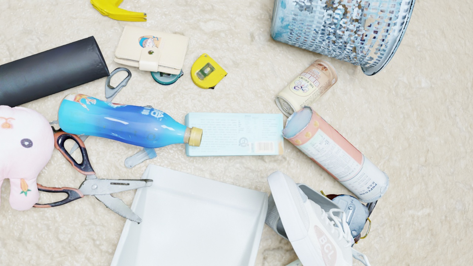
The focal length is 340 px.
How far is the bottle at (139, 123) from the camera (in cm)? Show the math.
Opposite edges: (58, 111), (201, 138)
True size across the view ≈ 23.3 cm
Size in the image = √((201 − 58)² + (138 − 111)²) = 146 px
Distance from the camera = focal length × true size / size in the image = 340 × 23.3 / 146 = 54.3 cm
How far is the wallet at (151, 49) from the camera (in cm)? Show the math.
Opposite edges: (117, 44), (185, 57)
True size across the view ≈ 11.7 cm
Size in the image = √((185 − 117)² + (57 − 44)²) = 69 px
Distance from the camera = focal length × true size / size in the image = 340 × 11.7 / 69 = 57.7 cm
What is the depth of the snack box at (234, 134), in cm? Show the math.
Opposite edges: (184, 124), (283, 124)
True size across the view ≈ 17.6 cm
Size in the image = 283 − 184 = 99 px
Distance from the camera = focal length × true size / size in the image = 340 × 17.6 / 99 = 60.4 cm
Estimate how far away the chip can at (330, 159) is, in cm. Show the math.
Opposite edges: (290, 115), (382, 196)
True size across the view ≈ 21.9 cm
Size in the image = √((382 − 290)² + (196 − 115)²) = 123 px
Distance from the camera = focal length × true size / size in the image = 340 × 21.9 / 123 = 60.5 cm
